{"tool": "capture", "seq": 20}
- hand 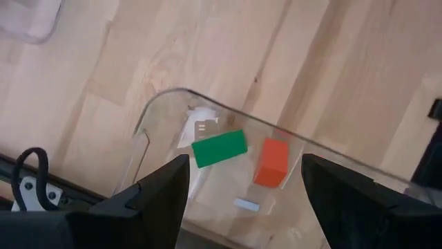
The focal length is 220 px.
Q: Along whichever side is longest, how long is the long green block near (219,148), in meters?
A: around 0.067 m
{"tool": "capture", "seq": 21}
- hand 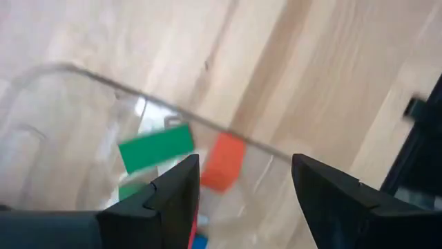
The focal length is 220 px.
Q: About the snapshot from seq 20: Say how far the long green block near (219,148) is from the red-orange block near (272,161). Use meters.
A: around 0.063 m
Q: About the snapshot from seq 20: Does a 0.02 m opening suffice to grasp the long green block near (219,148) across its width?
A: no
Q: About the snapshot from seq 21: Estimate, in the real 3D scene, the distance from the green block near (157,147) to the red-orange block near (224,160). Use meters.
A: around 0.065 m
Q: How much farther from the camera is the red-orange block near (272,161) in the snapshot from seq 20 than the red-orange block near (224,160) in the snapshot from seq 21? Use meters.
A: 0.045 m
